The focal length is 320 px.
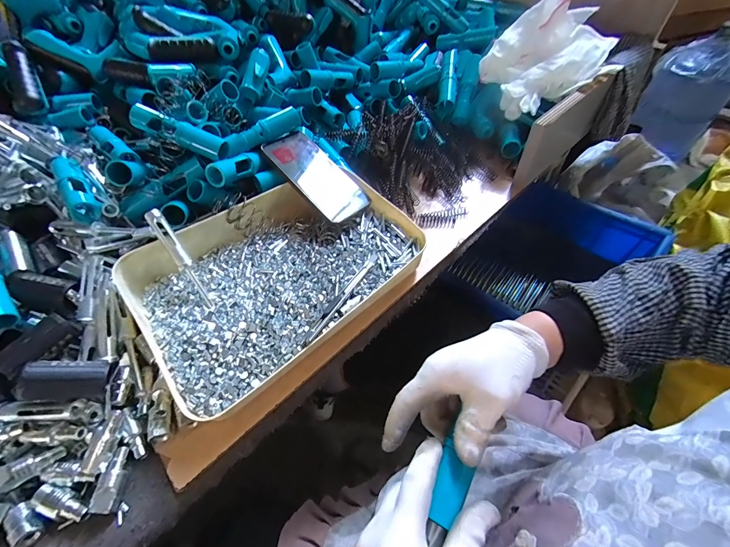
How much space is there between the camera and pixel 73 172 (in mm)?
408

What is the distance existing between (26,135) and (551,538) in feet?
2.550

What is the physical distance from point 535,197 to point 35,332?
2.764 ft

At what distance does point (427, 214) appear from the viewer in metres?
0.491

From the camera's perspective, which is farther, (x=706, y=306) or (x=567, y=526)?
(x=706, y=306)

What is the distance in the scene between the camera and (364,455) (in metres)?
0.796

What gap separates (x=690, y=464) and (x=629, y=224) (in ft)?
1.903

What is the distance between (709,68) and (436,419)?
5.782 feet

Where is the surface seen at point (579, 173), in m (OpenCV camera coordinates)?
(0.517, -0.240, 0.781)

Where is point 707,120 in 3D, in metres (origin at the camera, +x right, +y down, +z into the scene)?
(1.458, -0.652, 1.381)

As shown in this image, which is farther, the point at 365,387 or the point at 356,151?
the point at 365,387

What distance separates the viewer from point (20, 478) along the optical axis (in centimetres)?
28.5

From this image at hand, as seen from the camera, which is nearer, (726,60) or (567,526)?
(567,526)

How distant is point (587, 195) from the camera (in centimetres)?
91.1

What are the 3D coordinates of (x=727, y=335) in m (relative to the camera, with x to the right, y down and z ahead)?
(0.293, 0.050, 0.262)

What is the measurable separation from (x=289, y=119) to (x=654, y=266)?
1.539 ft

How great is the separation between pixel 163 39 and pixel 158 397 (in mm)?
535

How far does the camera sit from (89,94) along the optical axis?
526 millimetres

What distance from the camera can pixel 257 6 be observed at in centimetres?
65.0

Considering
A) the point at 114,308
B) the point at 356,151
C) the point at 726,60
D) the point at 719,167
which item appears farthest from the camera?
the point at 726,60

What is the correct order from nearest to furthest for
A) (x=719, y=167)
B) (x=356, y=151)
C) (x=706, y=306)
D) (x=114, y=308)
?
(x=706, y=306)
(x=114, y=308)
(x=356, y=151)
(x=719, y=167)

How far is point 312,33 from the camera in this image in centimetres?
65.4

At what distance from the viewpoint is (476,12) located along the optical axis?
685mm
